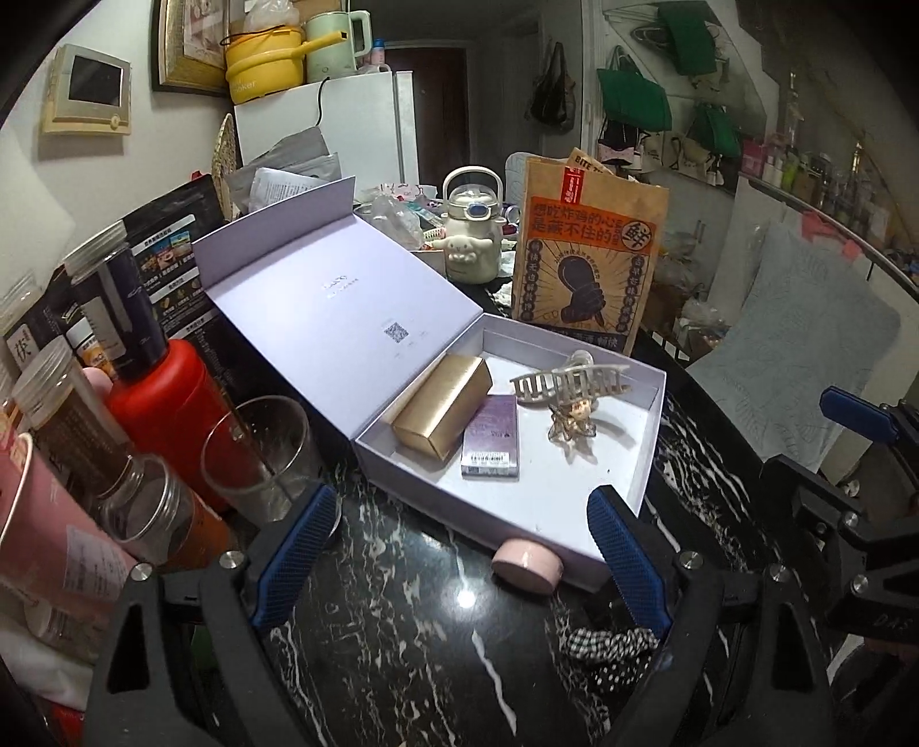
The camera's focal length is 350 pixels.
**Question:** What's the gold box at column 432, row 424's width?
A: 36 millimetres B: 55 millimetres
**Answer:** B: 55 millimetres

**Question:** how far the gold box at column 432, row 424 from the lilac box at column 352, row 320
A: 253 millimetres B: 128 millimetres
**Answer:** B: 128 millimetres

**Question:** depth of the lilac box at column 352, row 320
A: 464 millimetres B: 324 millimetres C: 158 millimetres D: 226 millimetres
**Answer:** B: 324 millimetres

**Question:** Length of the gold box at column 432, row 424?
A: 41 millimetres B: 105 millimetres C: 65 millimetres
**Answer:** B: 105 millimetres

